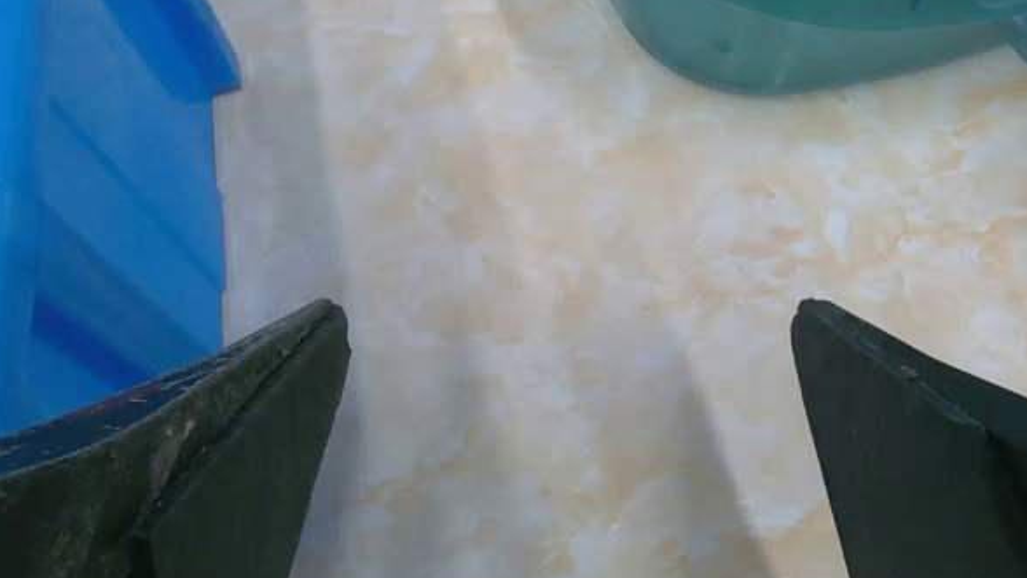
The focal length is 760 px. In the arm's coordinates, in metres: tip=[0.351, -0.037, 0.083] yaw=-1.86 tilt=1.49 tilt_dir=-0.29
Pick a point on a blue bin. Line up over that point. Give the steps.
Blue bin: pixel (46, 61)
Spot straight below the gripper: (586, 433)
Offset right in the picture ~ -0.095 m
Offset up in the picture ~ 0.033 m
Picture right, in the arm's axes = (cos(yaw), sin(yaw)) = (cos(-1.86), sin(-1.86)) = (-0.285, -0.958)
Picture up, in the arm's axes = (-sin(yaw), cos(yaw)) = (0.958, -0.285)
Move = offset right * picture right + offset up * picture up = -0.095 * (-0.285, -0.958) + 0.033 * (0.958, -0.285) = (0.059, 0.082) m
New position = tip + move = (0.351, -0.037) + (0.059, 0.082) = (0.410, 0.045) m
Distance to move = sqrt(0.059**2 + 0.082**2) = 0.101 m
Lined up to begin with (within 0.02 m)? 0.101 >= 0.02, so no
